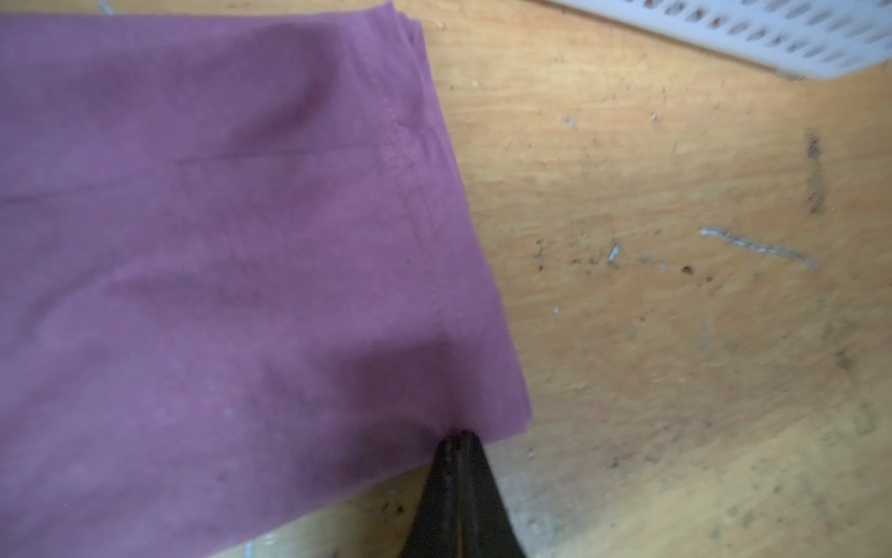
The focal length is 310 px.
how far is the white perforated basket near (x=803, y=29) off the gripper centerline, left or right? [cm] Right by 15 centimetres
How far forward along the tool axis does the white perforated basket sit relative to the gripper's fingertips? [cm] 10 centimetres
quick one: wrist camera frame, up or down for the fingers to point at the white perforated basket Up
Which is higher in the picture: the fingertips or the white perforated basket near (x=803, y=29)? The white perforated basket near (x=803, y=29)
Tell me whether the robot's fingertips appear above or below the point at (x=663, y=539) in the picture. Above
